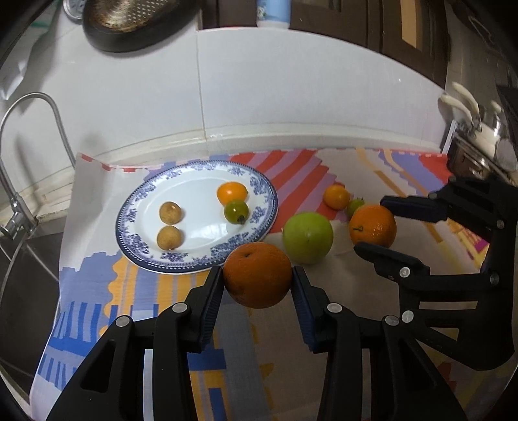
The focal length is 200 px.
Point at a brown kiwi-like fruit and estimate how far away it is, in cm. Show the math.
Pixel: (170, 235)
Edges: (169, 225), (169, 250)
Apparent size = 250 - 225 = 25 px
True size ≈ 2.6 cm
Depth = focal length · true size / apparent size = 200 · 2.6 / 25 = 20.8 cm
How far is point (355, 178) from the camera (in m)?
0.315
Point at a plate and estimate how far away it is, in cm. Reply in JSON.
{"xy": [191, 185], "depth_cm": 29.2}
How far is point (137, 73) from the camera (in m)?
0.217
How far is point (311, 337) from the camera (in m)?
0.069
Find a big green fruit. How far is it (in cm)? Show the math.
Pixel: (306, 233)
Edges: (306, 212), (309, 263)
Apparent size = √((309 - 306)² + (263 - 212)²) = 51 px
True size ≈ 4.7 cm
Depth = focal length · true size / apparent size = 200 · 4.7 / 51 = 18.4 cm
